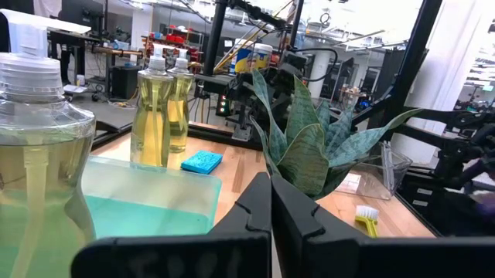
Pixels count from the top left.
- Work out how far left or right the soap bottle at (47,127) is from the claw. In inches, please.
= 5.1 to the left
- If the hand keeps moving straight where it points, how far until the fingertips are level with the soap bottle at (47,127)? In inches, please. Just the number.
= 1.7
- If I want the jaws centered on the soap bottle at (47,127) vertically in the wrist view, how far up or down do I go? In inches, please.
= 0.5 up
